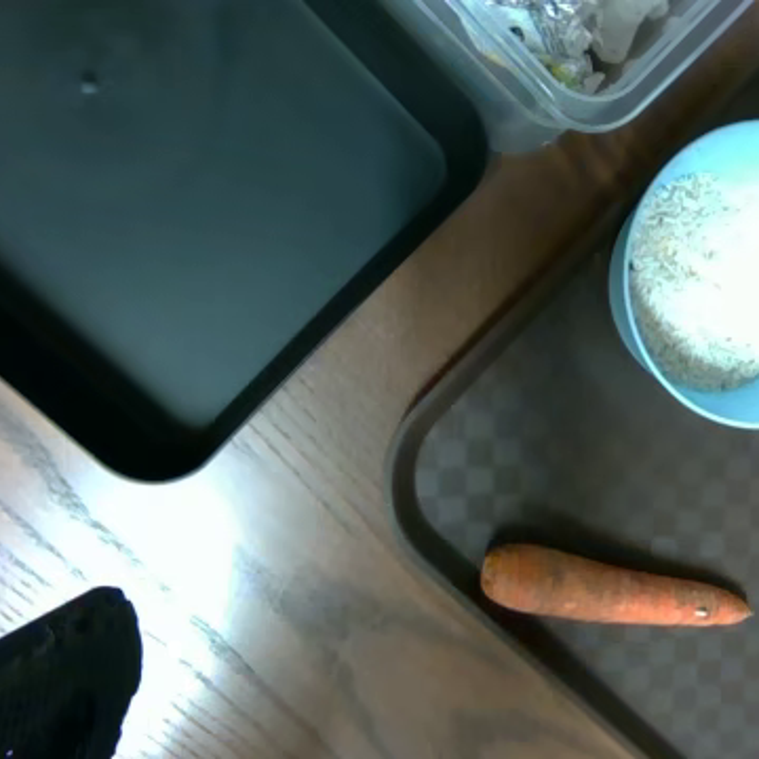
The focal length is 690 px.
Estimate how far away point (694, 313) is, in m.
0.30
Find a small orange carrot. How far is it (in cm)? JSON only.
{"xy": [538, 580], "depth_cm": 28.1}
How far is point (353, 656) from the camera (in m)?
0.30
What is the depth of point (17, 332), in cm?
26.3
